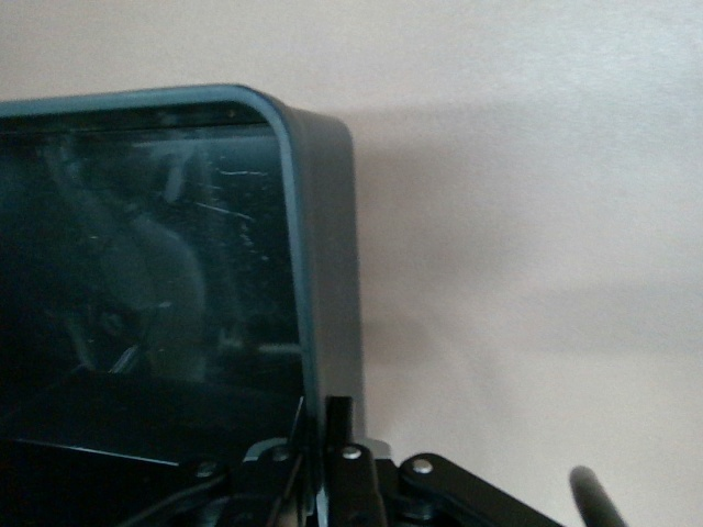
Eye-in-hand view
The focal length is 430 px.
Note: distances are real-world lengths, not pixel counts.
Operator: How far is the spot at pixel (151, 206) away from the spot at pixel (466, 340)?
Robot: roughly 7.5 in
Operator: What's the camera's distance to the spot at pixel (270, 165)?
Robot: roughly 8.5 in
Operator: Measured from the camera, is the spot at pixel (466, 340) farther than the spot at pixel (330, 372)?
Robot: yes
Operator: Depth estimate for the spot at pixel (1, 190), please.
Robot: roughly 9.9 in
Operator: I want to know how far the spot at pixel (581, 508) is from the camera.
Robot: roughly 9.2 in
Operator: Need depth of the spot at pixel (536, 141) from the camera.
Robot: roughly 7.7 in
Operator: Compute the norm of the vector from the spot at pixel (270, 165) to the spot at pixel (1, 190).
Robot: roughly 6.8 in
